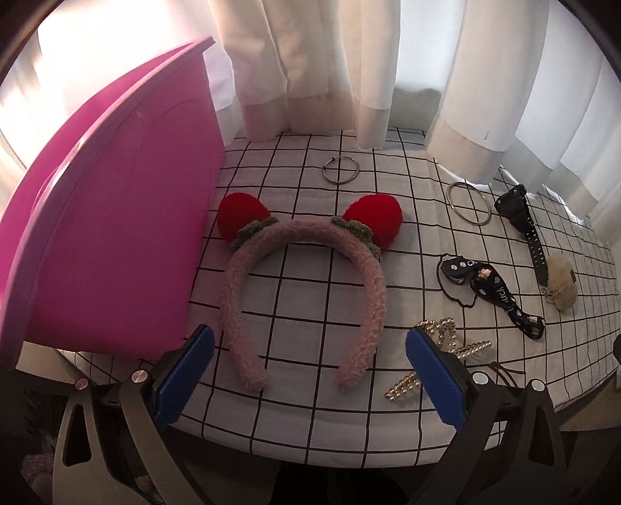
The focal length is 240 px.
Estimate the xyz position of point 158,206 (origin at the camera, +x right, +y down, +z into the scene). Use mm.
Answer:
(-116, -41, 153)

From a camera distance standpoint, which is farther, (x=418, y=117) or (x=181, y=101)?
(x=418, y=117)

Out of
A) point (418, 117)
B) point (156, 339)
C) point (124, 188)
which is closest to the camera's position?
point (124, 188)

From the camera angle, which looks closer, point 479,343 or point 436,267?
point 479,343

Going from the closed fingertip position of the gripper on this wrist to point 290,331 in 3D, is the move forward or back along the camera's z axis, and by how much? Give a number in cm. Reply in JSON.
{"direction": "forward", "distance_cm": 6.9}

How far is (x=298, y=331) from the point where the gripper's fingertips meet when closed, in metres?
0.074

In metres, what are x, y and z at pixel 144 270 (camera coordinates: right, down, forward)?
(-0.117, 0.008, 0.139)

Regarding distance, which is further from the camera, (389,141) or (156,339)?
(389,141)

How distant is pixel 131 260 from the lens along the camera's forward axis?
0.403ft

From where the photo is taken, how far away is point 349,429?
0.156 meters

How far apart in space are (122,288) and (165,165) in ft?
0.332

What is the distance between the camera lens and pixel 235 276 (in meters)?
0.201

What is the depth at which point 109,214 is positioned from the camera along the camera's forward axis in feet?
0.317

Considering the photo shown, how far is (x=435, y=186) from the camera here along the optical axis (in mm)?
268

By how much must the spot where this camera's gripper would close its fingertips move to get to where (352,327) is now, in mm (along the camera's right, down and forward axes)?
(37, 24, 68)

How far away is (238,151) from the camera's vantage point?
31.6 cm

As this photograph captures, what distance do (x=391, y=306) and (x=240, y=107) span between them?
32.0 centimetres

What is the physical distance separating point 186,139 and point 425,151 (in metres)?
0.316

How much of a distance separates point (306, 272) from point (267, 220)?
61 millimetres

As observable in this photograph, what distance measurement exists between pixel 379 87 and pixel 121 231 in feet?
0.936

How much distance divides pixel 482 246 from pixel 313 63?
0.302 meters

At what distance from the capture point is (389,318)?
0.199 metres

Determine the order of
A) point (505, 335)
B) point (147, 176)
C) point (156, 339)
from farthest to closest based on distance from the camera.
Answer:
point (505, 335) > point (156, 339) > point (147, 176)

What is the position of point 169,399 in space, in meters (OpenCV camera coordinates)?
(-0.049, 0.048, 0.061)

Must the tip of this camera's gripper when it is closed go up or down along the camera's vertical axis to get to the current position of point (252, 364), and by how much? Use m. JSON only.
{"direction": "down", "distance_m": 0.049}

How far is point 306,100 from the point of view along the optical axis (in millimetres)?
270

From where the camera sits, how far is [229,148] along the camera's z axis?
0.322 m
